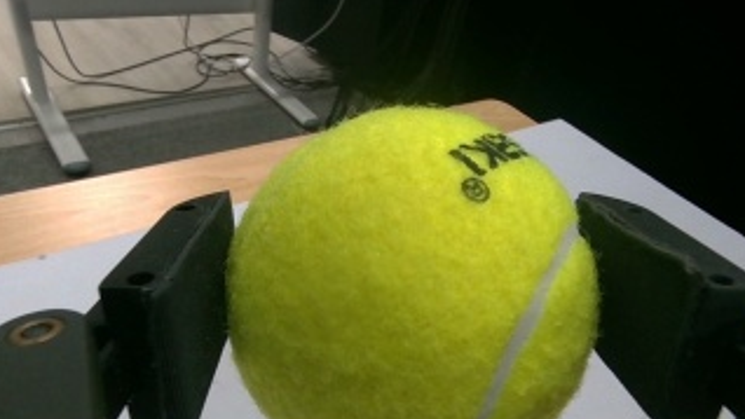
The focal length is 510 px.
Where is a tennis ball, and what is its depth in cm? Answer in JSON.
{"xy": [413, 277], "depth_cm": 7.6}
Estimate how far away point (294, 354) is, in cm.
8.4
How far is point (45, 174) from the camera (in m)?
1.391
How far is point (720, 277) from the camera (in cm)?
7.5
